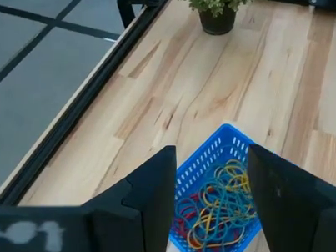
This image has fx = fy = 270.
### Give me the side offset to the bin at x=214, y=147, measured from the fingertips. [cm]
2.3 to the right

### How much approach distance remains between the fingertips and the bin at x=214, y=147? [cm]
23.3

